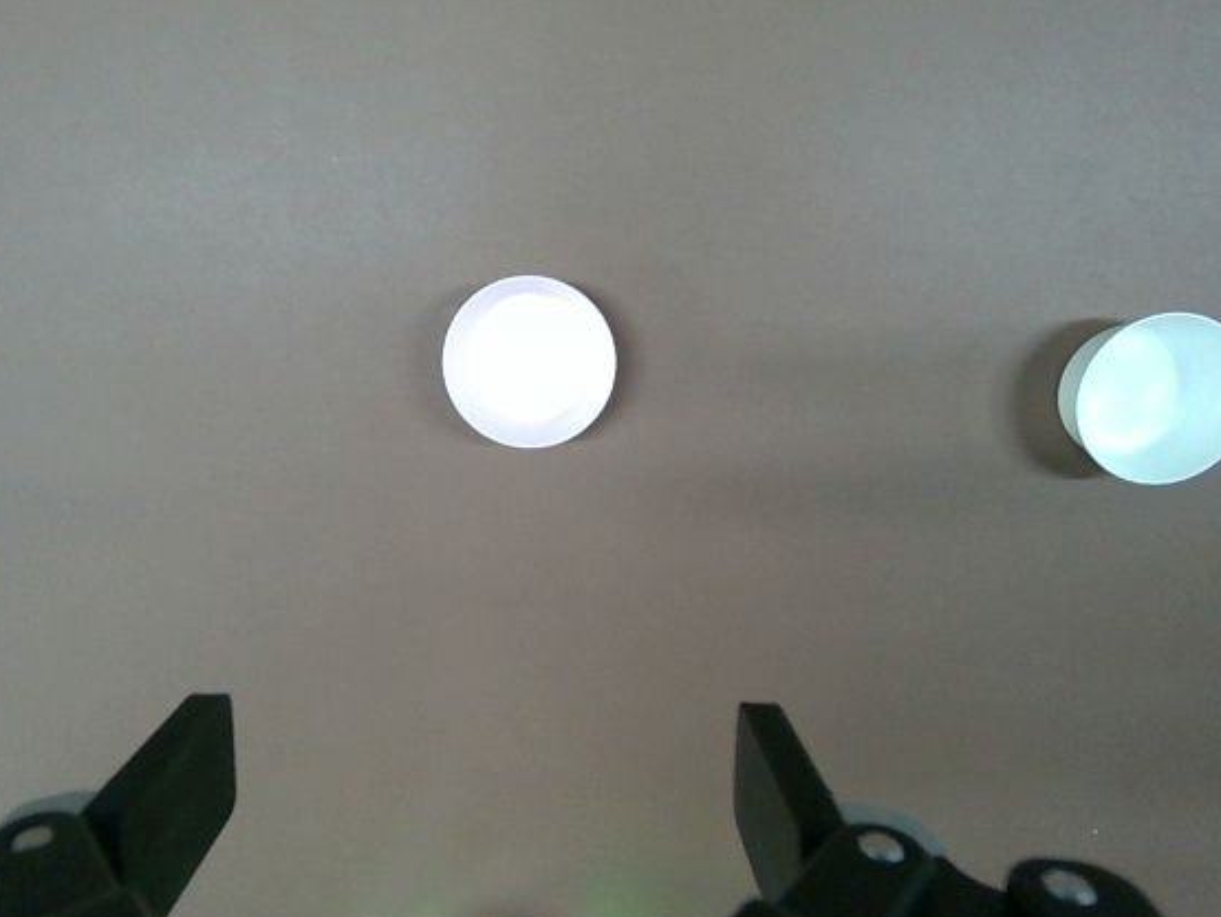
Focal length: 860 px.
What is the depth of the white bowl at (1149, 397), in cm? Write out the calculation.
Physical span ≈ 11.4 cm
Edges: (1147, 318), (1147, 483)
Apparent span = 483 − 318 = 165 px
Depth = focal length × physical span / apparent span = 860 × 11.4 / 165 = 59.4 cm
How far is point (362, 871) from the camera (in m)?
0.706
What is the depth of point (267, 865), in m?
0.708
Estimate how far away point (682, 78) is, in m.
0.597
